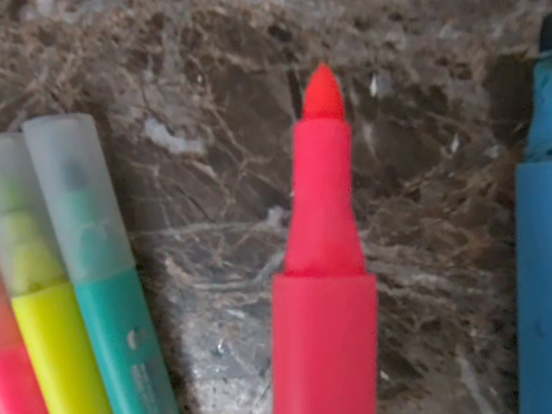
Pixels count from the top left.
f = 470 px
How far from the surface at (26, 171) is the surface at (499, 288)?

Approx. 115 mm.

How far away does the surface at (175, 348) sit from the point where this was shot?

Approx. 127 mm.

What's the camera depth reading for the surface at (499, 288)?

Approx. 106 mm.

